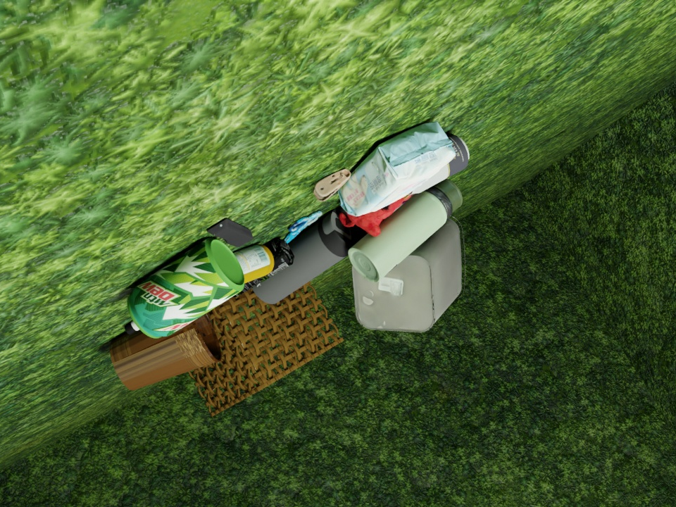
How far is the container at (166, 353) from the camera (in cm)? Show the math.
Edge pixels: (113, 368), (216, 334)
True size across the view ≈ 19.8 cm
Size in pixels = √((216 - 113)² + (368 - 334)²) = 108 px
Focal length ≈ 650 px
Depth = focal length · true size / size in pixels = 650 · 19.8 / 108 = 119.2 cm
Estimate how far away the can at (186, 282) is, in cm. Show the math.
Edge pixels: (131, 323), (236, 257)
True size across the view ≈ 16.7 cm
Size in pixels = √((236 - 131)² + (323 - 257)²) = 124 px
Depth = focal length · true size / size in pixels = 650 · 16.7 / 124 = 87.5 cm
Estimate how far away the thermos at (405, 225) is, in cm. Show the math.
Edge pixels: (356, 270), (457, 187)
True size across the view ≈ 23.2 cm
Size in pixels = √((457 - 356)² + (270 - 187)²) = 131 px
Depth = focal length · true size / size in pixels = 650 · 23.2 / 131 = 115.1 cm
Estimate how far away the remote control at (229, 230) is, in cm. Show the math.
Edge pixels: (215, 223), (249, 241)
True size across the view ≈ 5.2 cm
Size in pixels = √((249 - 215)² + (241 - 223)²) = 38 px
Depth = focal length · true size / size in pixels = 650 · 5.2 / 38 = 88.9 cm
